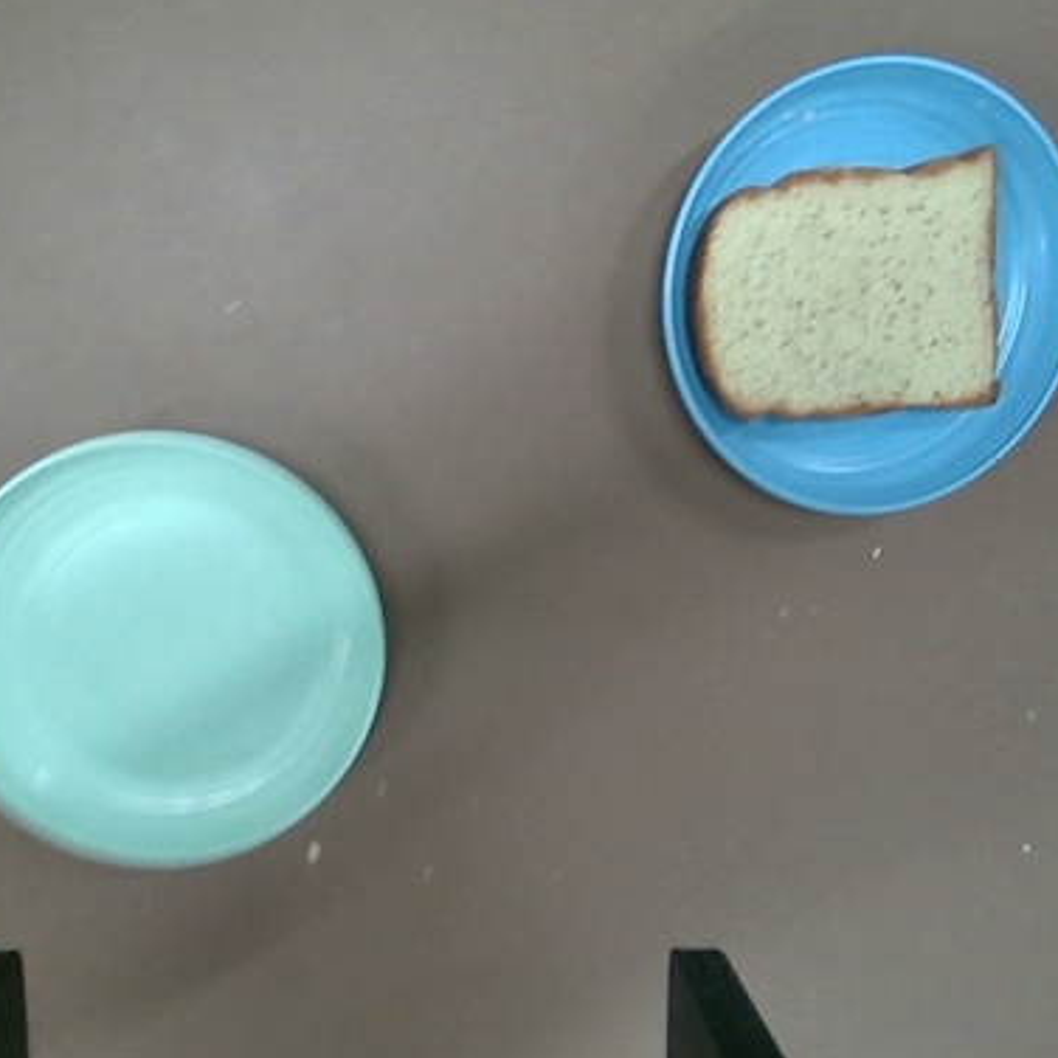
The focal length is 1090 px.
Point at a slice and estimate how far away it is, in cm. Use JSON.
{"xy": [845, 302], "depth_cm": 47.6}
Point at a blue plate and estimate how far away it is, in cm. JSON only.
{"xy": [876, 111], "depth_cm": 47.5}
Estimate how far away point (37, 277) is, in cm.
46.5
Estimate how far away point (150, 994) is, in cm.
54.3
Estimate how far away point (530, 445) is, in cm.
50.2
